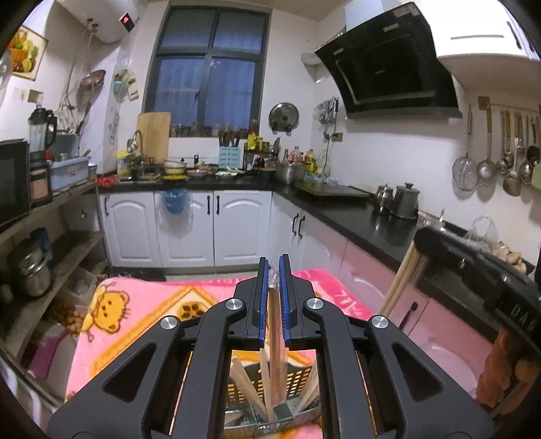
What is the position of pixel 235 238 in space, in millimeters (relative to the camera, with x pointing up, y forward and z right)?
(-170, 1496, -254)

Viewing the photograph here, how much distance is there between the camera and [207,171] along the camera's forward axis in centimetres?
155.8

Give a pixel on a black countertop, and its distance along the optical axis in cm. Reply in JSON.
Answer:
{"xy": [358, 216], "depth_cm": 84.9}

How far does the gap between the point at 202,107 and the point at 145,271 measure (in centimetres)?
152.7

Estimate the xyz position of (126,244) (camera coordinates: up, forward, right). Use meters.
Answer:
(-0.213, 1.236, -1.035)

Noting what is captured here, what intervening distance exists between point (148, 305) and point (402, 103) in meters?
1.416

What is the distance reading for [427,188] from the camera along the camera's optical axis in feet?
2.826

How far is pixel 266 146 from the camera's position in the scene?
1823 mm

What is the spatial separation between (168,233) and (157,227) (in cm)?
9.8

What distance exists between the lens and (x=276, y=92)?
1.768 m

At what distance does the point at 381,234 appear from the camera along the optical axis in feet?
2.187

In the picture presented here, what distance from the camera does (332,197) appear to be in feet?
3.736

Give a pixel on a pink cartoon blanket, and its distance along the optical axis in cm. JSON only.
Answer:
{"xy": [145, 314], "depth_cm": 43.0}

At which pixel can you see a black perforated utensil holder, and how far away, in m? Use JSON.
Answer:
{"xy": [297, 378], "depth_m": 0.252}

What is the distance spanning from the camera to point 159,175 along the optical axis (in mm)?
1411

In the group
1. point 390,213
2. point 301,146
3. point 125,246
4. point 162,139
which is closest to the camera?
point 390,213

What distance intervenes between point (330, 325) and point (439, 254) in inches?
3.42

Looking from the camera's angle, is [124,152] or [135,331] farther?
[124,152]

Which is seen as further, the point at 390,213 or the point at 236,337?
the point at 390,213

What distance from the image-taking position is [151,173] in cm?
149.8
